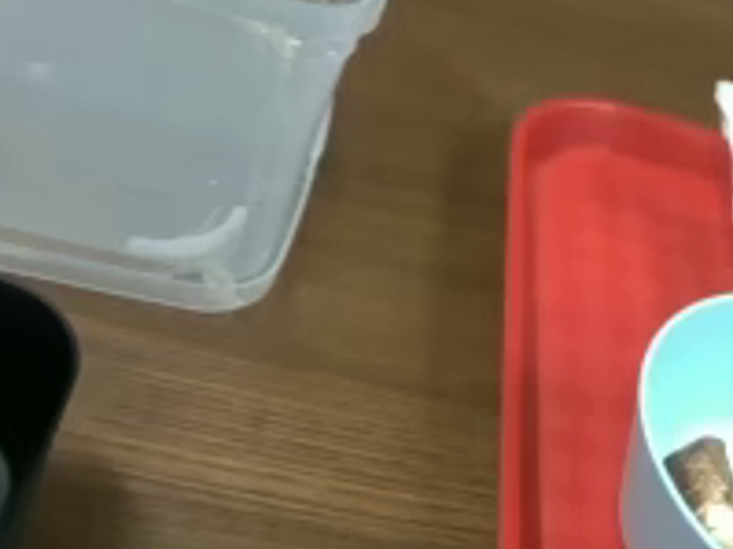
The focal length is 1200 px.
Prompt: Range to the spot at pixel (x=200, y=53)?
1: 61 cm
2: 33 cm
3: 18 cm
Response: 2

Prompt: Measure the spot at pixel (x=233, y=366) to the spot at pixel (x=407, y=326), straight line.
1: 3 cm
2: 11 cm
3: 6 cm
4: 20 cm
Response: 3

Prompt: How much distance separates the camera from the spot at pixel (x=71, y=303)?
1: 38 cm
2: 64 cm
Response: 1

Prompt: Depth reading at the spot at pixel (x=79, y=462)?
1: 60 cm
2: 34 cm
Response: 2

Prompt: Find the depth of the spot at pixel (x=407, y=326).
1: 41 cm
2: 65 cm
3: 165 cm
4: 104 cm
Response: 1

